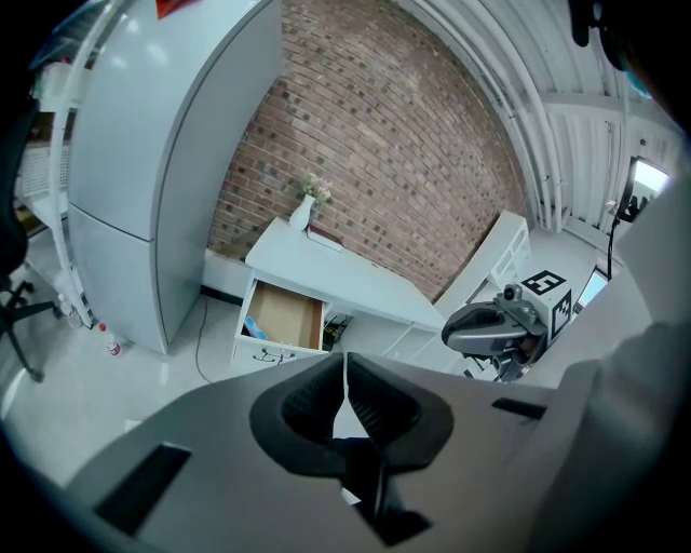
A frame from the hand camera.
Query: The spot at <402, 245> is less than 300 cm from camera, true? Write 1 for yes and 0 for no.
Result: 1
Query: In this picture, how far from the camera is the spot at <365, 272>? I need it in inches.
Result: It's 40.2 in away.
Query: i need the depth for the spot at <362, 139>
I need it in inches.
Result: Depth: 33.3 in.
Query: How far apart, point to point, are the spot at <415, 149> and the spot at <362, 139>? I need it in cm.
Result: Straight line: 40.4 cm.
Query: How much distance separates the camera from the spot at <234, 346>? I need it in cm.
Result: Estimated at 69.9 cm.
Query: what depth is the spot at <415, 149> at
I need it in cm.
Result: The camera is 94.1 cm from the spot at <415, 149>.
